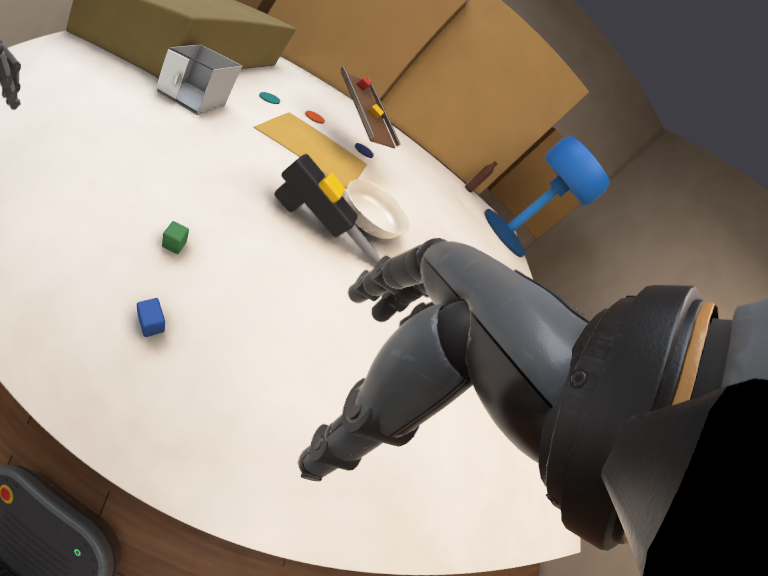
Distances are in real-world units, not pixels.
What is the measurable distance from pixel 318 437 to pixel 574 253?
130.06 inches

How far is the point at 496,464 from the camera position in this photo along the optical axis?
54.9 cm

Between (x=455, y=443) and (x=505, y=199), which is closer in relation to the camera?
(x=455, y=443)

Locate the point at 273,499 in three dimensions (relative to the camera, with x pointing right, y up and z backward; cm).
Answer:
(-13.6, -26.1, -29.0)

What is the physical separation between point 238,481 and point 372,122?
95.0 centimetres

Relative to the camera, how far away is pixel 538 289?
80 millimetres

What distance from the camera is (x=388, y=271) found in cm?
16.5

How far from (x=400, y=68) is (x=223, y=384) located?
1.578 metres

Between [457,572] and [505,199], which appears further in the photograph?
[505,199]

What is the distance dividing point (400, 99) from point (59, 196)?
1606 millimetres

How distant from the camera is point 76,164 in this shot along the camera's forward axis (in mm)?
310

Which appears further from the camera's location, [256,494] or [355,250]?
[355,250]

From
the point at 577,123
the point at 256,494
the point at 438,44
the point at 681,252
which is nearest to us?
the point at 256,494

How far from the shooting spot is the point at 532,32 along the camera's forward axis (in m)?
1.037

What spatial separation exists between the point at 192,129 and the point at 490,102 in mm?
1471

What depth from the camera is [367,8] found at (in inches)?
41.16

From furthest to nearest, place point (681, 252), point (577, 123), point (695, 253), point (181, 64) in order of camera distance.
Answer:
point (577, 123) > point (681, 252) > point (695, 253) > point (181, 64)

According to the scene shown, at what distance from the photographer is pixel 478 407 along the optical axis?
2.040ft

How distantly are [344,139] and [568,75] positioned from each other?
4.348 feet

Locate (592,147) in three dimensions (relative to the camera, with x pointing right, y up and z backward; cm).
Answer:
(228.1, 153.7, -248.5)

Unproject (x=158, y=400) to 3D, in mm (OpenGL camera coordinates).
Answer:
(-271, -135, -272)

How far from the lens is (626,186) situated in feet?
7.744

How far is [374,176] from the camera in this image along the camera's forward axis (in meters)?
0.964
